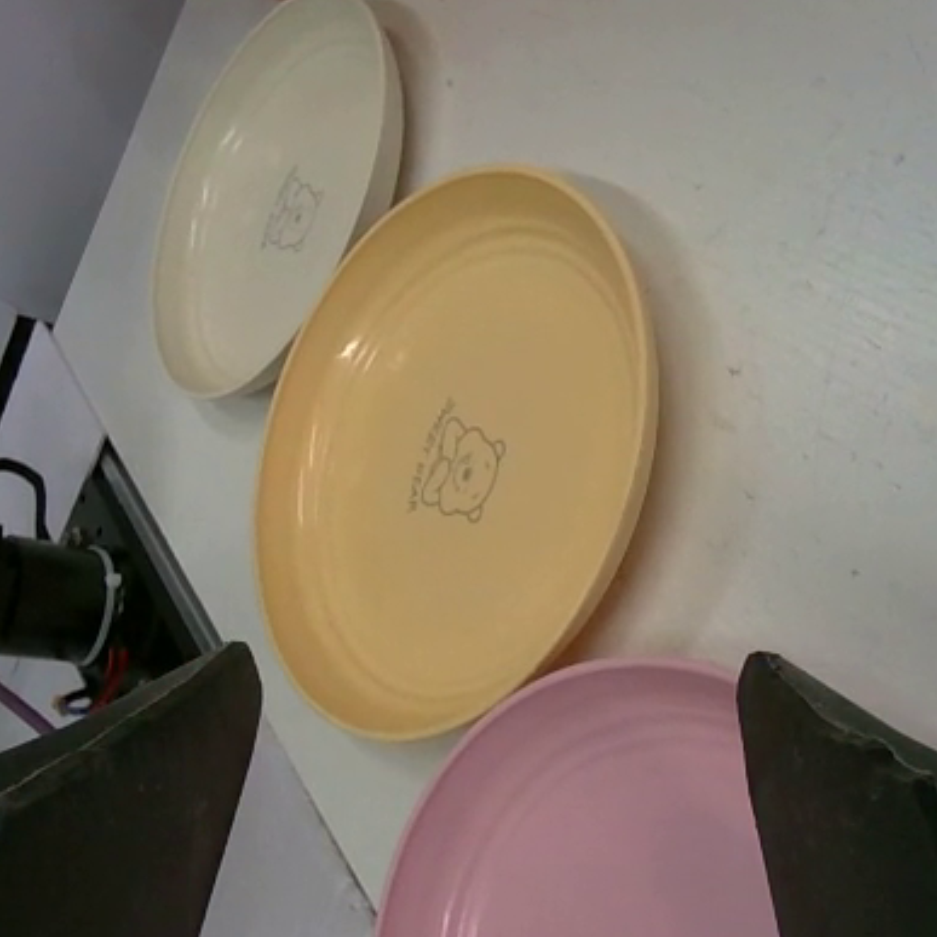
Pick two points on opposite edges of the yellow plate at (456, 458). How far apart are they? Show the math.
True span: about 19.3 cm
Edge pixels: (376, 737), (537, 174)
Apparent span = sqrt((537 - 376)^2 + (737 - 174)^2) = 586 px
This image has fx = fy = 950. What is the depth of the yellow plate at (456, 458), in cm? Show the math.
Depth = focal length * true span / apparent span = 950 * 19.3 / 586 = 31.3 cm
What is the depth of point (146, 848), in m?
0.11
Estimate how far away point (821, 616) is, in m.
0.24
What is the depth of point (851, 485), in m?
0.24
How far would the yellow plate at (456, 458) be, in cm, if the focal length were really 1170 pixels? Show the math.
Depth = focal length * true span / apparent span = 1170 * 19.3 / 586 = 38.5 cm
